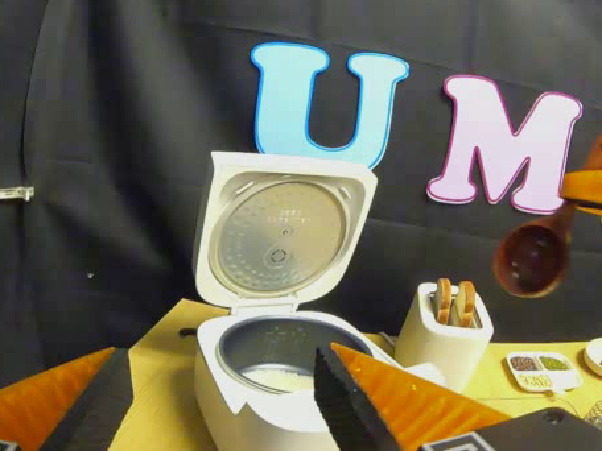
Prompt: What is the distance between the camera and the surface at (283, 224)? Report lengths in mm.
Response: 561

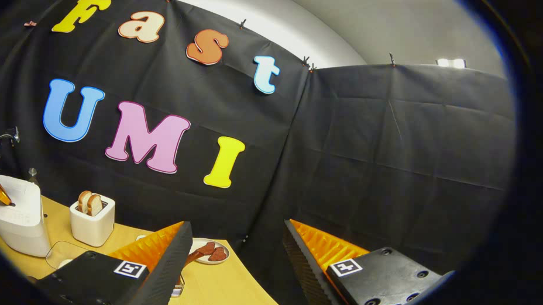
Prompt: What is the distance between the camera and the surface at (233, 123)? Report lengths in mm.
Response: 953

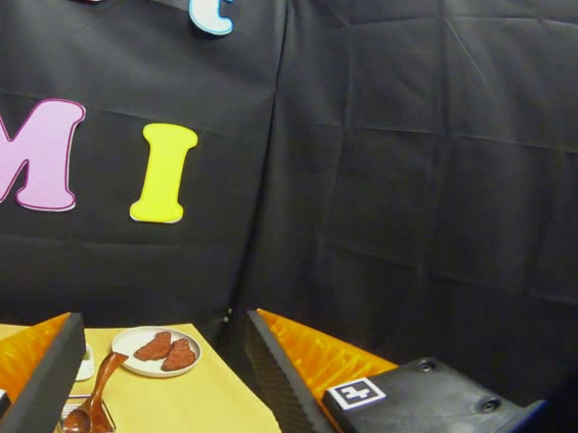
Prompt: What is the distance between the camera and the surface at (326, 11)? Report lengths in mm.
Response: 947

